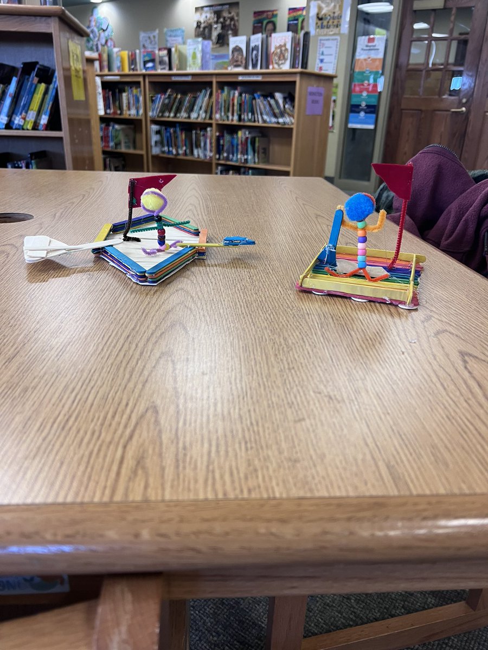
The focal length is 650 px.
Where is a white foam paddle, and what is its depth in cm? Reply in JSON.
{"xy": [56, 247], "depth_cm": 81.1}
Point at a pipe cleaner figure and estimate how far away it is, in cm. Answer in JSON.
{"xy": [361, 227], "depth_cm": 74.8}
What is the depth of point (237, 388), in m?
0.618
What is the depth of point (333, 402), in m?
0.609
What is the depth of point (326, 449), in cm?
57.6
